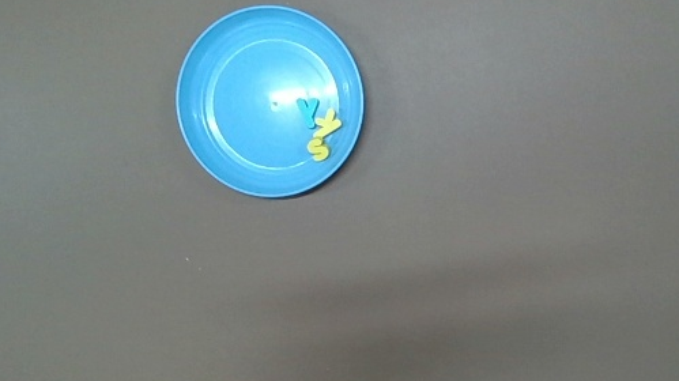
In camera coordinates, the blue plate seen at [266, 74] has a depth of 565 mm.
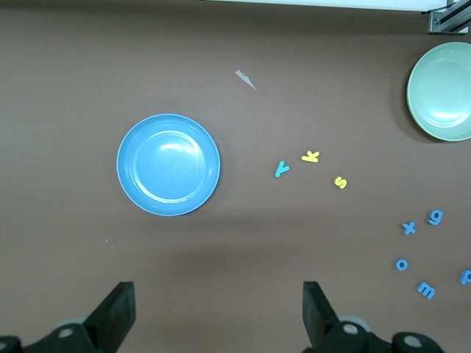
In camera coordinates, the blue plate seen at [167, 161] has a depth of 566 mm.
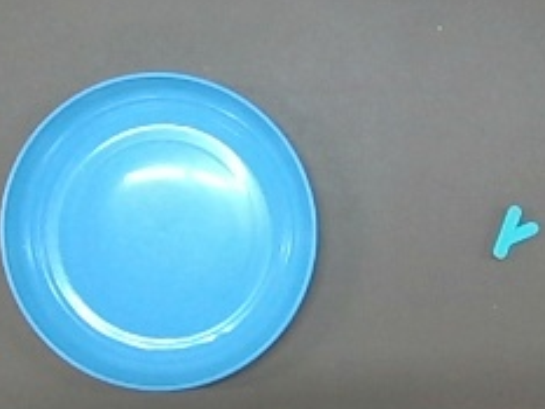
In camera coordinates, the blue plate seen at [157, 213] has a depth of 580 mm.
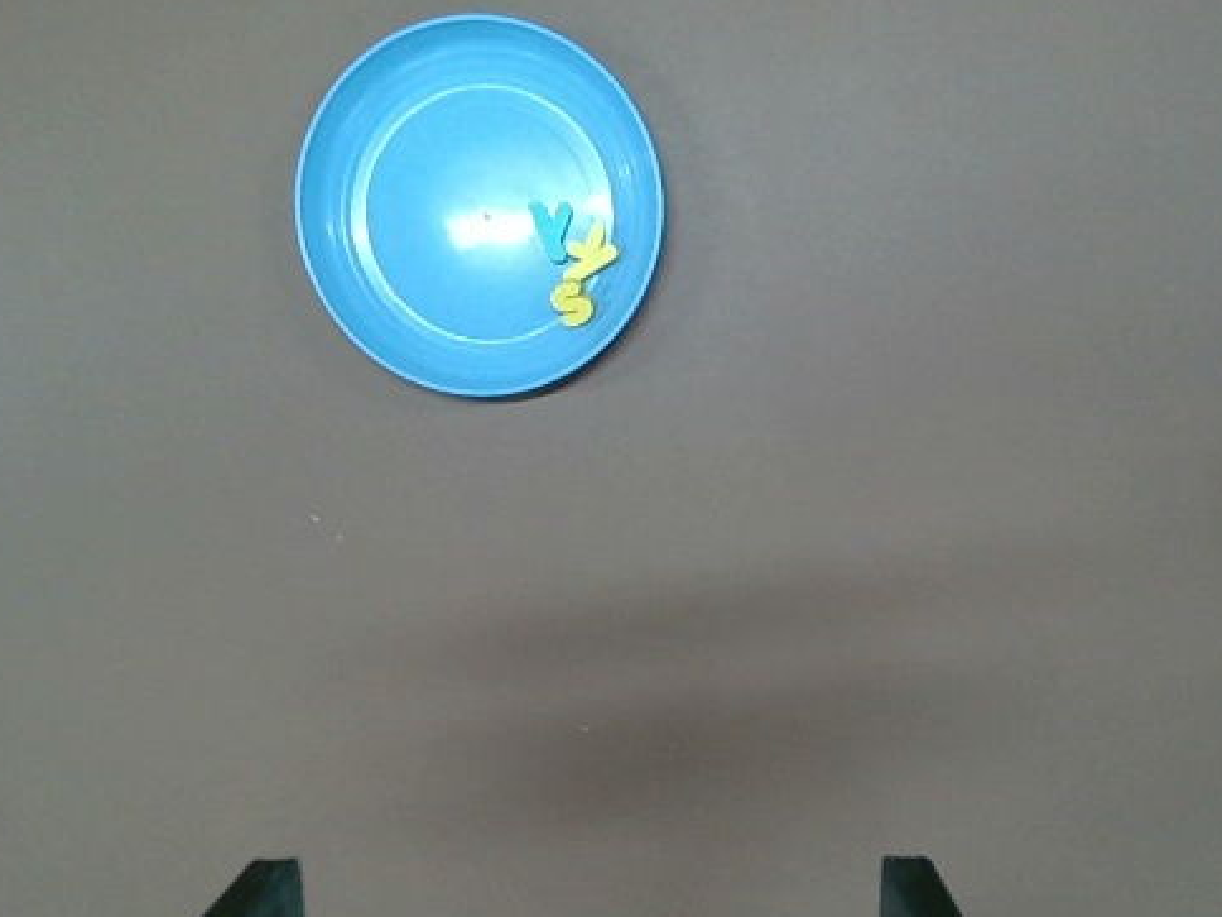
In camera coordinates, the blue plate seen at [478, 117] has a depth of 531 mm.
